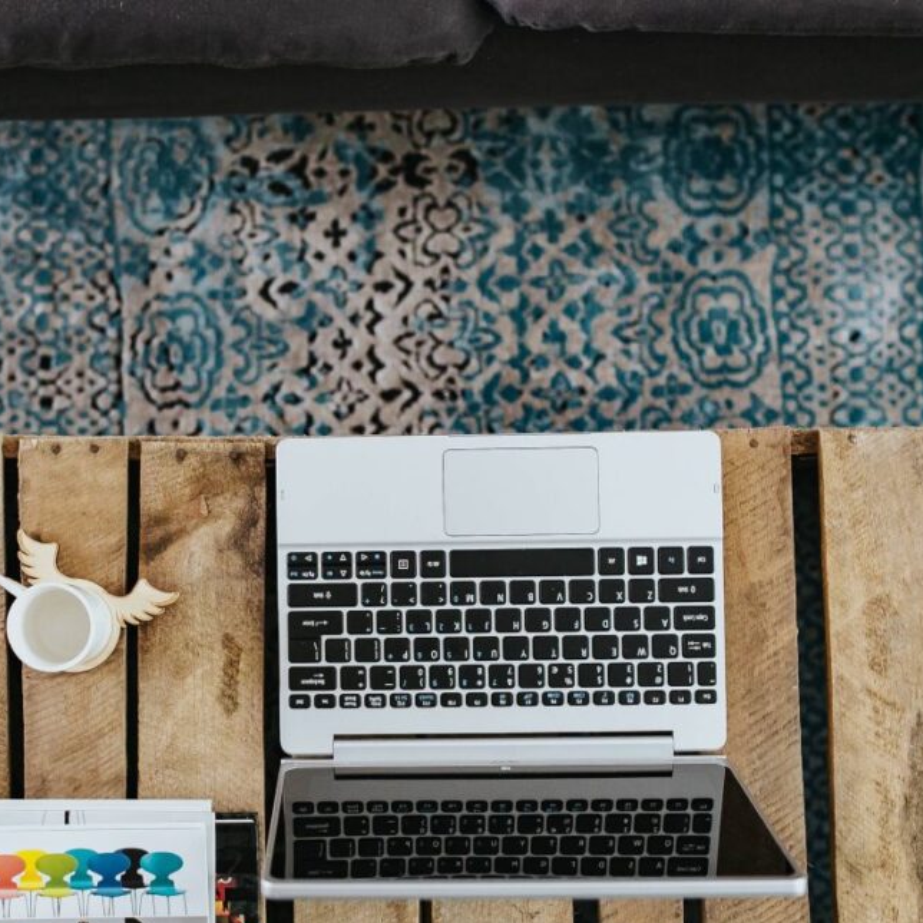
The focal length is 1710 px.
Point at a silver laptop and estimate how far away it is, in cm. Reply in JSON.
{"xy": [508, 674], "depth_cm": 108.0}
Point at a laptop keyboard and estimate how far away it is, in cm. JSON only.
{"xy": [500, 627], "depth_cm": 108.2}
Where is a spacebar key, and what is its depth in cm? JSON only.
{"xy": [522, 562], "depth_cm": 108.3}
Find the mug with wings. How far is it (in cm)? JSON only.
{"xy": [93, 592], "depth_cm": 107.9}
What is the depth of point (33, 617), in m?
1.087
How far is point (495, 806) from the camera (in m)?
1.040
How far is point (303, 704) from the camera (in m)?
1.090
